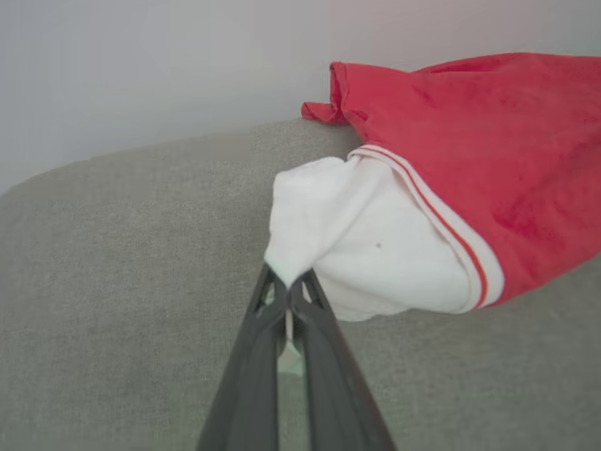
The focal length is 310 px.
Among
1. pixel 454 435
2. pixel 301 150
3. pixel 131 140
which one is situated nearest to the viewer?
pixel 454 435

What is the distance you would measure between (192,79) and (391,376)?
0.37m

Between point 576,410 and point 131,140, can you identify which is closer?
point 576,410

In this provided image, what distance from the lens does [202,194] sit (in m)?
0.25

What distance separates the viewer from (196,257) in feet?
0.72

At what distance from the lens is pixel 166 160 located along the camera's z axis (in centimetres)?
27.2

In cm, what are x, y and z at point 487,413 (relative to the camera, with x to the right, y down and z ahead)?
(9.8, 9.8, 16.3)

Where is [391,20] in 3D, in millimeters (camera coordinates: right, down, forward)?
(100, -226, 332)

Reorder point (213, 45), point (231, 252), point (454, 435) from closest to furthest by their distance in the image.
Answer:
point (454, 435), point (231, 252), point (213, 45)

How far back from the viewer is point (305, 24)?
1.068ft

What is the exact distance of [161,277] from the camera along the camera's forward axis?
212mm

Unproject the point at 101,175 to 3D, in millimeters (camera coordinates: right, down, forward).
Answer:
(-181, -45, 269)

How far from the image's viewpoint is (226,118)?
420 millimetres

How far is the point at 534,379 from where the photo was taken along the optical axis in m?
0.17

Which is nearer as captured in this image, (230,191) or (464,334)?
(464,334)

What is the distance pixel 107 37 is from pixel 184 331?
12.60 inches

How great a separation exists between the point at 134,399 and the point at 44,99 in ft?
1.27

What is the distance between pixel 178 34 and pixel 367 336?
13.63 inches

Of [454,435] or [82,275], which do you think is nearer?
[454,435]

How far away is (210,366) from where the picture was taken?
181 mm

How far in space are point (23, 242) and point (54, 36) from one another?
0.22 m

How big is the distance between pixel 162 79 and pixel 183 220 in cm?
22.6

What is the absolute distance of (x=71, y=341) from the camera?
0.19 meters
